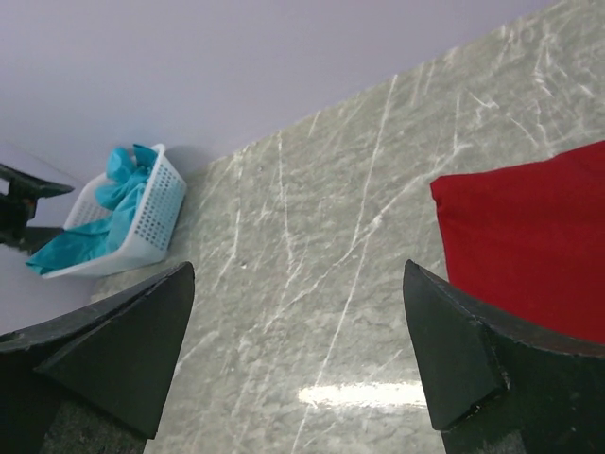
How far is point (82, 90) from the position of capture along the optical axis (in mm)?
689

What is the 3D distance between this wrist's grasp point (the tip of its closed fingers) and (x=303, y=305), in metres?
0.354

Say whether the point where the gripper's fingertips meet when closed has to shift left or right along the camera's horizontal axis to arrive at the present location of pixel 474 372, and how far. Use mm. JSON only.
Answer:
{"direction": "right", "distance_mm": 42}

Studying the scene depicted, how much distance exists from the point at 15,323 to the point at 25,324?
0.067 ft

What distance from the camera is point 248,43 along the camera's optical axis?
580 millimetres

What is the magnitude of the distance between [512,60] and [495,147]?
14.0 centimetres

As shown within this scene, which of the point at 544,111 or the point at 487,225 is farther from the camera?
the point at 544,111

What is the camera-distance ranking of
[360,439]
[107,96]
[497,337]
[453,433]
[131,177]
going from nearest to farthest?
1. [497,337]
2. [453,433]
3. [360,439]
4. [107,96]
5. [131,177]

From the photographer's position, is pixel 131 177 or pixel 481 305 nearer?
pixel 481 305

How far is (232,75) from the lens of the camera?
2.080ft

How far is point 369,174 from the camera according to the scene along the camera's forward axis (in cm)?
53.6

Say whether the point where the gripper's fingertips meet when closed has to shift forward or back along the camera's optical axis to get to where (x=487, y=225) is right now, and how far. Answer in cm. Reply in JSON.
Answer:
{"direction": "forward", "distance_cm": 16.2}

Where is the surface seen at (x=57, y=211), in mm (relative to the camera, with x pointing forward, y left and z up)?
(905, 622, 34)

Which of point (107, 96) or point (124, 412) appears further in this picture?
point (107, 96)

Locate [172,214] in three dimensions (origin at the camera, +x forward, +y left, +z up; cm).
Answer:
(76.3, 28.3, 2.3)

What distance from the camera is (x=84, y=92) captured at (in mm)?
691

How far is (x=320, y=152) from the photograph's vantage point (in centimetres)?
62.1

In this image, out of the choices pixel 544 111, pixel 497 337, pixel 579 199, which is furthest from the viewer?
pixel 544 111

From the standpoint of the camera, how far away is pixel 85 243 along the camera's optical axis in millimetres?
871

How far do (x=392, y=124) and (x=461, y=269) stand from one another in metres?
0.310

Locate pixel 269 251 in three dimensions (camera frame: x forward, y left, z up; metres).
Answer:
(0.580, 0.063, -0.040)

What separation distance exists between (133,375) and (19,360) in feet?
0.136

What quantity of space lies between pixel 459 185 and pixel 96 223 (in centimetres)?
82.7

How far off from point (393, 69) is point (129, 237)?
1.743ft

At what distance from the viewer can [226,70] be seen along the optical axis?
2.058 ft

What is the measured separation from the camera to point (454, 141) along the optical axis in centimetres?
47.7

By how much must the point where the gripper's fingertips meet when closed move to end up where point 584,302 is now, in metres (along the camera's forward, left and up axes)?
(0.107, -0.196, -0.035)
